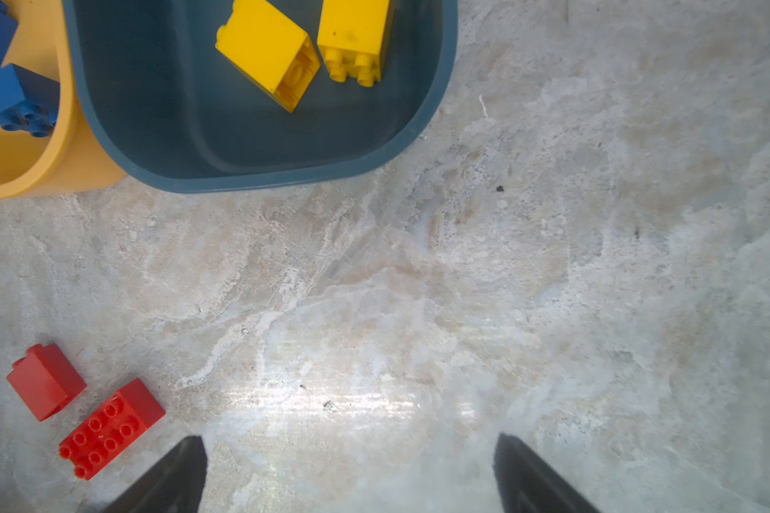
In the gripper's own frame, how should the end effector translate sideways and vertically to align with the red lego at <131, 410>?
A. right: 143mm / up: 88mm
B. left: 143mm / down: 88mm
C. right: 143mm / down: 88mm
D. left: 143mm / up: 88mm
B
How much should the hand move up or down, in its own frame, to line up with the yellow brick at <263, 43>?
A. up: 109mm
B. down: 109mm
A
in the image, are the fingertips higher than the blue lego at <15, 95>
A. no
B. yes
A
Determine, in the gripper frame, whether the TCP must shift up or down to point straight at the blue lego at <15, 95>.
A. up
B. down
A
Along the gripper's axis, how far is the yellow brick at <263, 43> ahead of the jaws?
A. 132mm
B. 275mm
A
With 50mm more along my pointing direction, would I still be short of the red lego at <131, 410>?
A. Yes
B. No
A
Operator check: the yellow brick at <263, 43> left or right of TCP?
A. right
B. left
B
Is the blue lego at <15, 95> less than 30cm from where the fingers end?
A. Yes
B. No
A
